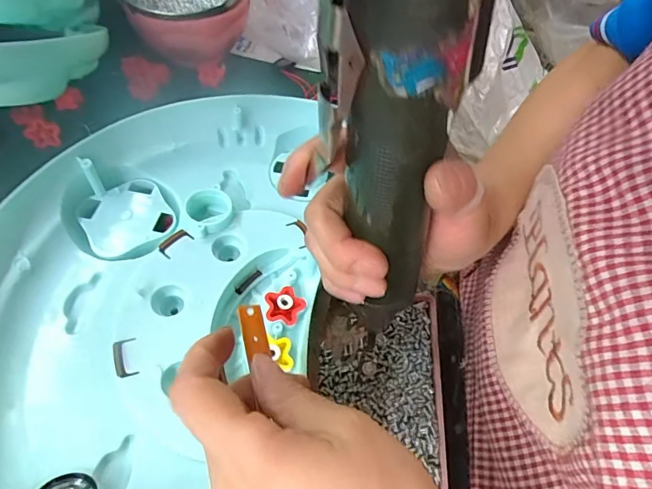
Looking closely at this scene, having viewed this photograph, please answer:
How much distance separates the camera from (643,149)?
0.16 metres

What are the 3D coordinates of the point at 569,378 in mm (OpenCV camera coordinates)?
(97, 54, 178)

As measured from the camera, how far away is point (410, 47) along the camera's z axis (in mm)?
137

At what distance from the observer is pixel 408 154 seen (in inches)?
6.53

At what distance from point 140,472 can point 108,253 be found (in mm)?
136

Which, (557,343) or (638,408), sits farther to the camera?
(557,343)

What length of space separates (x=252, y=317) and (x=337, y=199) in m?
0.07

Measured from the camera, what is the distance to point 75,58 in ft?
1.01

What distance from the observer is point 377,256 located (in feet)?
0.66

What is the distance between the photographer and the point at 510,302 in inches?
9.46

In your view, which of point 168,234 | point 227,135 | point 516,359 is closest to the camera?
point 516,359

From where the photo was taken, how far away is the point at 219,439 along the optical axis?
152 millimetres

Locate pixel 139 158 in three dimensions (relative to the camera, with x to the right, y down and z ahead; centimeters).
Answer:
(-13.4, -6.2, 32.0)

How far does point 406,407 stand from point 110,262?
211 millimetres

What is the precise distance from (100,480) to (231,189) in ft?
0.65

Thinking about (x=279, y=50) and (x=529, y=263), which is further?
(x=279, y=50)

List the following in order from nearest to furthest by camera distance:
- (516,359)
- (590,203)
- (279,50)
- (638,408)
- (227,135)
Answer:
(638,408) < (590,203) < (516,359) < (227,135) < (279,50)

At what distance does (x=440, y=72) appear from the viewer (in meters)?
0.14

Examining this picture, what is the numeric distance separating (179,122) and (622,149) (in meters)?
0.28

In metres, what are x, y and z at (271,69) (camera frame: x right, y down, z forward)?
(-0.058, -0.187, 0.475)

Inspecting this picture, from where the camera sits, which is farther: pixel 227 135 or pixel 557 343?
pixel 227 135

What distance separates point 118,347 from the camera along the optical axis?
25.1 centimetres

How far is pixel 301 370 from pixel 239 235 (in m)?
0.10
